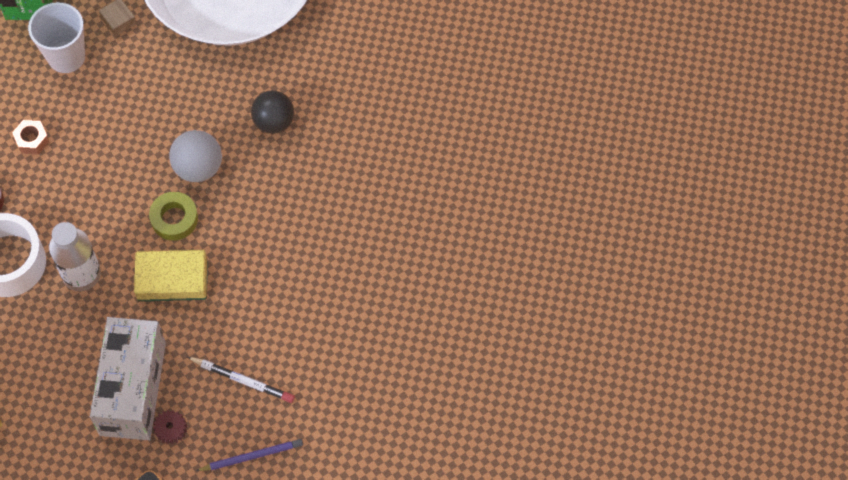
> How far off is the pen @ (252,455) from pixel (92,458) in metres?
Approximately 0.19 meters.
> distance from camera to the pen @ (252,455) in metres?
Approximately 2.17 meters.
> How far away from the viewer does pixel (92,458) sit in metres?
Approximately 2.18 meters.
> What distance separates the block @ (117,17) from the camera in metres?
Approximately 2.41 meters.
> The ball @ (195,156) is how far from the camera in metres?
Approximately 2.27 meters.
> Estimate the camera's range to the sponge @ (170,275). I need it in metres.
Approximately 2.24 meters.
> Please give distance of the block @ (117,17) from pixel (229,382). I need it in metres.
Approximately 0.54 meters.
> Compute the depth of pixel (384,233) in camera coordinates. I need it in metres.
Approximately 2.30 meters.
